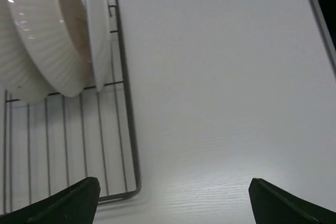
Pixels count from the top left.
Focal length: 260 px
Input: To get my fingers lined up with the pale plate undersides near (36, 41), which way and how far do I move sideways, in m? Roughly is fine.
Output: Approximately 0.16 meters left.
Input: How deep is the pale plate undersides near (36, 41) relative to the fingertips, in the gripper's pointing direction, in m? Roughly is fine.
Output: 0.20 meters forward.
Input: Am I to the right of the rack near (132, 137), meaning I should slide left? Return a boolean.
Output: True
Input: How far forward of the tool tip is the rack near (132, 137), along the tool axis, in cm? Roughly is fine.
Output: It's 21 centimeters.
